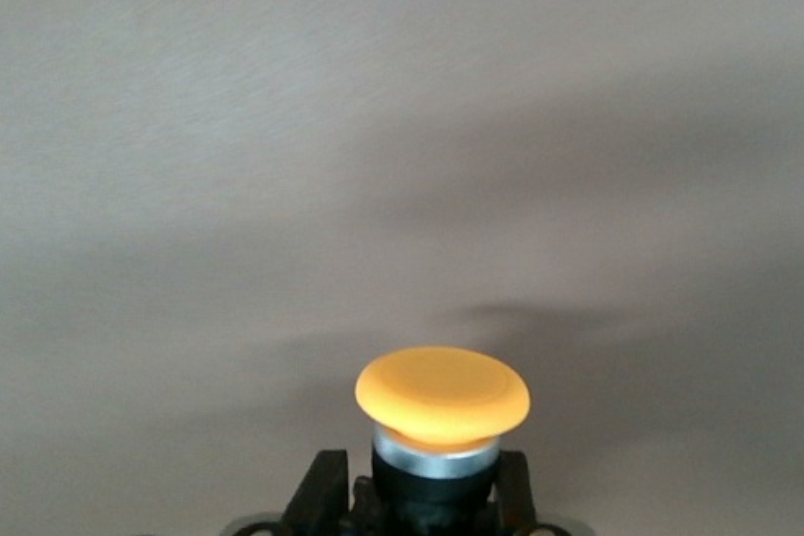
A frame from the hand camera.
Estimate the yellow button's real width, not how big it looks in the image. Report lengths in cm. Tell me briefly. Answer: Somewhere near 3.9 cm.
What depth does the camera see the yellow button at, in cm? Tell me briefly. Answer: About 14.0 cm.
